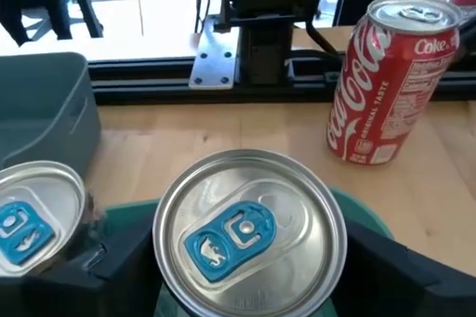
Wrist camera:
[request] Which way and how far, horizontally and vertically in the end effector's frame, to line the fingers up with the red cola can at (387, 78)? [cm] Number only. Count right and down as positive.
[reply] [11.3, -4.5]
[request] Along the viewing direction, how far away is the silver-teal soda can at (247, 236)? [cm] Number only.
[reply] 8.0
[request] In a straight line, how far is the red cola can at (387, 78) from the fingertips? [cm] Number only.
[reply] 16.6
